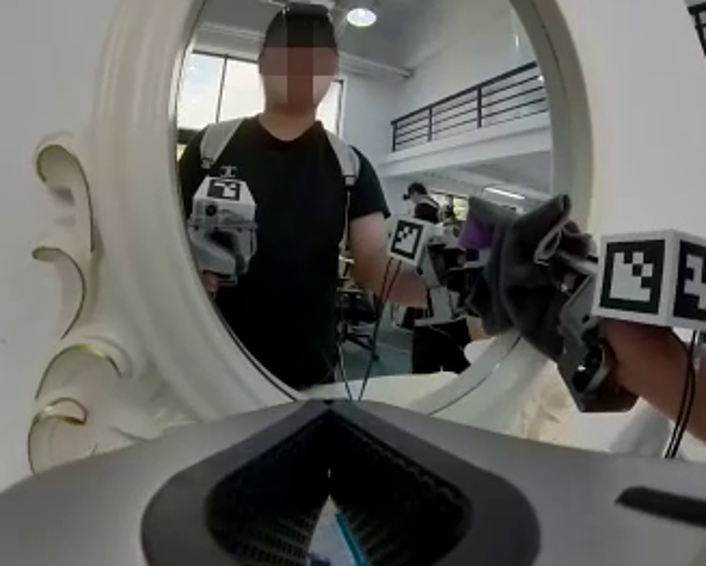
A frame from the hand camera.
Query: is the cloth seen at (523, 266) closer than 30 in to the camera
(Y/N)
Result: Y
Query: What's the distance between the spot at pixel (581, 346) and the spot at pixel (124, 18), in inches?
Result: 16.6 in
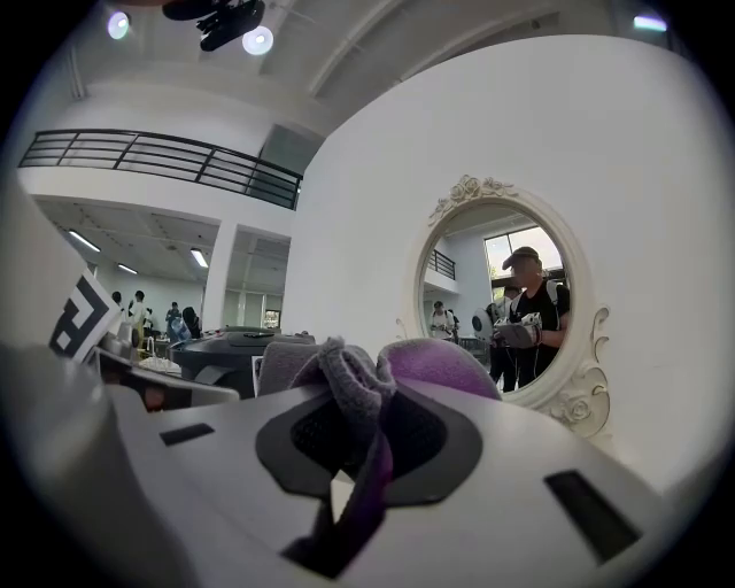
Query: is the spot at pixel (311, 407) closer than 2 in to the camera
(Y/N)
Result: N
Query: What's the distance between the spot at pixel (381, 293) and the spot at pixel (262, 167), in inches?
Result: 124.0 in
